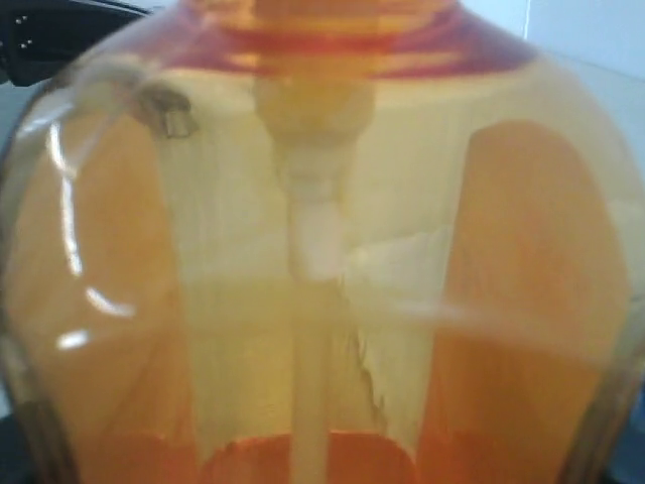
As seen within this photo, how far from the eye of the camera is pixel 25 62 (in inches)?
9.99

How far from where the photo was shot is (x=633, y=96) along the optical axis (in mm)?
633

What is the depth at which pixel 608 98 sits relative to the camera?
0.635 meters

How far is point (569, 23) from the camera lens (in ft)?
2.314

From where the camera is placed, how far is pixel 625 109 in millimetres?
596

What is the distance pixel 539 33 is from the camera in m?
0.763

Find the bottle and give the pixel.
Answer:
[323,282]

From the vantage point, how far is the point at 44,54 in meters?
0.255
